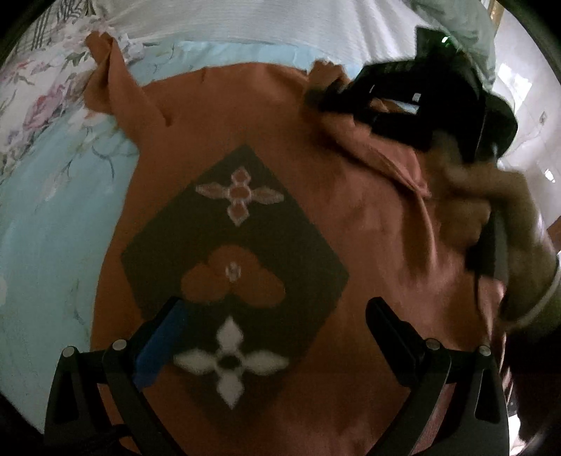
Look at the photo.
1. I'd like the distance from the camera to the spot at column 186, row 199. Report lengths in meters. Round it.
Maybe 0.17 m.
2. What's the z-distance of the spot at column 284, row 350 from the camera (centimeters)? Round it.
It's 13 cm away.
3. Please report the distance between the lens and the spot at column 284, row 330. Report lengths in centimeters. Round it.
It's roughly 14 cm from the lens.
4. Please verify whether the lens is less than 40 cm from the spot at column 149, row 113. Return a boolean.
True
